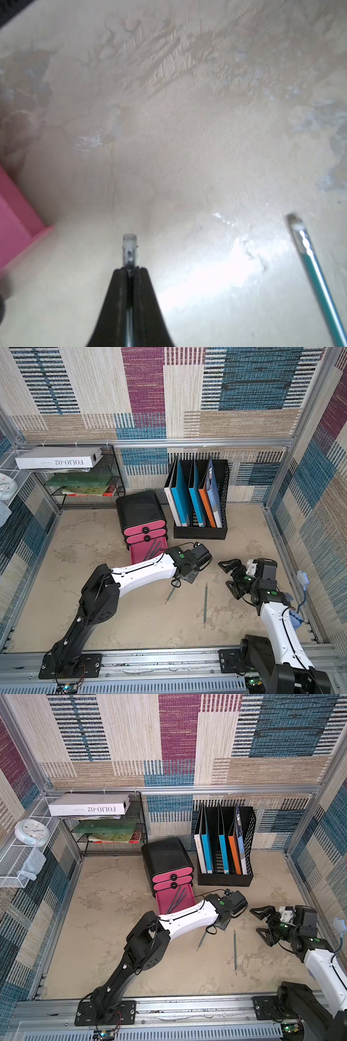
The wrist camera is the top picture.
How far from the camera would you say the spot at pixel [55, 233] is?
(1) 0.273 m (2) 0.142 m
(2) 0.142 m

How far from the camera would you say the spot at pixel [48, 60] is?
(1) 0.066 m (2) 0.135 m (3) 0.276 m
(2) 0.135 m

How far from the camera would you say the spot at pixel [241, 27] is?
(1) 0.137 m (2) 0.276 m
(1) 0.137 m

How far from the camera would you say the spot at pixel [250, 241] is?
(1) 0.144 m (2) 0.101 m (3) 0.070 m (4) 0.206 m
(1) 0.144 m

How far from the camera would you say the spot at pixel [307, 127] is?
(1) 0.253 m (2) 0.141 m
(2) 0.141 m

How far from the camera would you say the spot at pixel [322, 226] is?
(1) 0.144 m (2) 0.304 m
(1) 0.144 m

